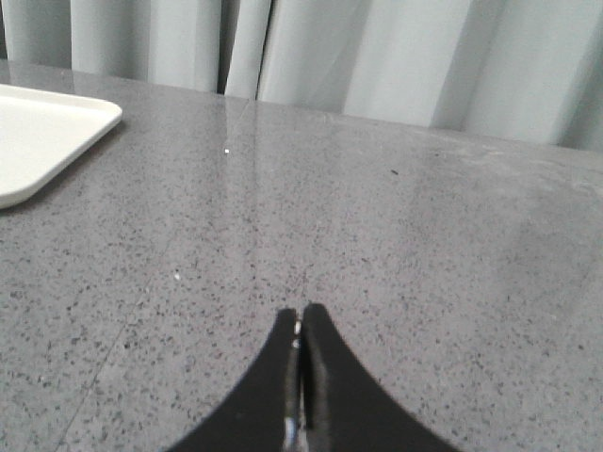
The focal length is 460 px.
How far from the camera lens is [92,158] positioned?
0.370 metres

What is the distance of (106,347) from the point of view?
0.662ft

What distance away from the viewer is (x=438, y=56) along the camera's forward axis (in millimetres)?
590

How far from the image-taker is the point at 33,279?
0.233m

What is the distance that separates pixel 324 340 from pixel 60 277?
7.54 inches

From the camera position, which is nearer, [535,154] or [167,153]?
[167,153]

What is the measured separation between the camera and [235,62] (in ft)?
1.939

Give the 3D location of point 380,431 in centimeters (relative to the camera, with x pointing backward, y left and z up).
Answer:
(-6.4, -1.1, -3.0)

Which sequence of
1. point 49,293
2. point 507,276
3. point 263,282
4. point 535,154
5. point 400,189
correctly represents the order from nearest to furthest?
point 49,293
point 263,282
point 507,276
point 400,189
point 535,154

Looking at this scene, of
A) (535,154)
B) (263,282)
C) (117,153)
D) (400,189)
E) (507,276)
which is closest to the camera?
(263,282)

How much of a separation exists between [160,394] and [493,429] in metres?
0.137

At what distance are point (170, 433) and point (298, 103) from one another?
19.97 inches

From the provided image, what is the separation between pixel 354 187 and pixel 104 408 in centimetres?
27.1

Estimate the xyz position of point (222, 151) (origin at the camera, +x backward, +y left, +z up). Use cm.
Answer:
(-42.8, 7.0, 5.9)

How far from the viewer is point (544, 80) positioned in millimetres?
604

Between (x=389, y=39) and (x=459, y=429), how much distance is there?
512 millimetres

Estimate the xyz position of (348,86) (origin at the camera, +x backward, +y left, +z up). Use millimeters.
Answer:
(-634, -67, 176)

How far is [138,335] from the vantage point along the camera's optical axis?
0.691ft

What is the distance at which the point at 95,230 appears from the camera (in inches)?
11.01

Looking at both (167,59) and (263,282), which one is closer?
(263,282)

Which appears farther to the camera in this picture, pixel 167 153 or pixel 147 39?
pixel 147 39

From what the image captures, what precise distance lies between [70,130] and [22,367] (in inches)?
10.68

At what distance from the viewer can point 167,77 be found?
23.91 inches
